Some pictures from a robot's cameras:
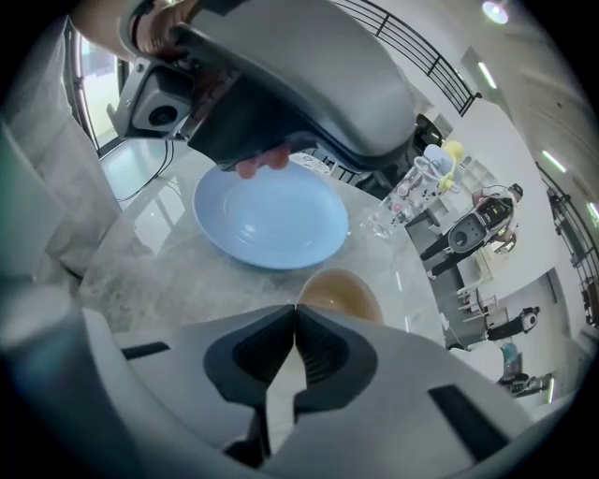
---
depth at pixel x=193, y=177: 22.3 cm
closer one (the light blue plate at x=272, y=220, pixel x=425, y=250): the light blue plate at x=272, y=220
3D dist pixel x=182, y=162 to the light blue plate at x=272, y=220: 25.1 cm
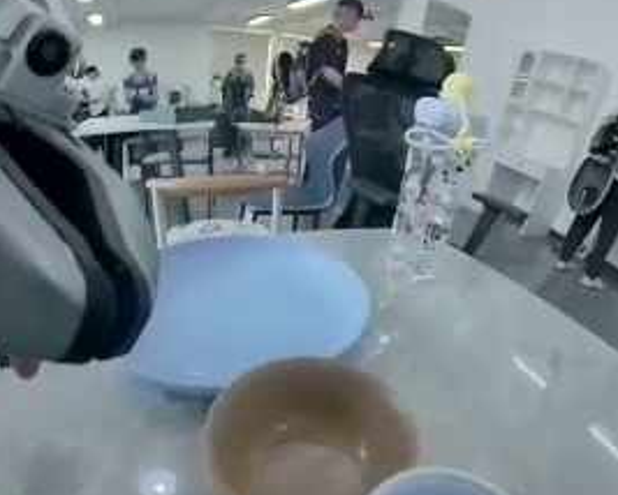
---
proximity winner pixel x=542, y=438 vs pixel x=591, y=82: pixel x=542, y=438
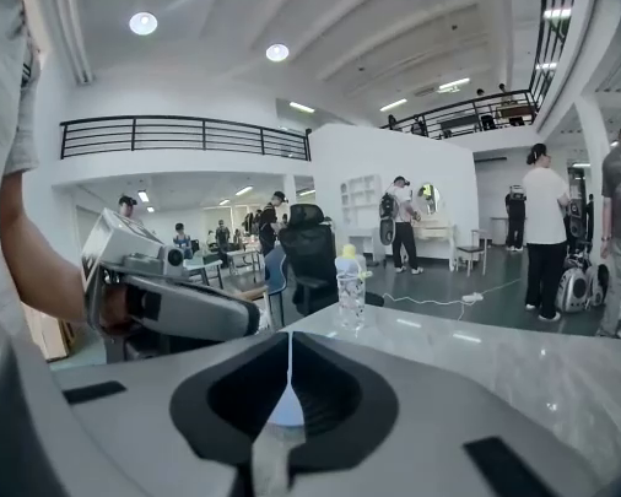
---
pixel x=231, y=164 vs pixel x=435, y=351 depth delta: 337.0 cm
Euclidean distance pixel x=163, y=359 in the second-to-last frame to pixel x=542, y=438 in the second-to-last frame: 32.6 cm
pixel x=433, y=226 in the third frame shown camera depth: 309.2 cm
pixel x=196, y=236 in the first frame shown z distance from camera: 16.9 cm
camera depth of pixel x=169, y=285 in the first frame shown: 12.4 cm
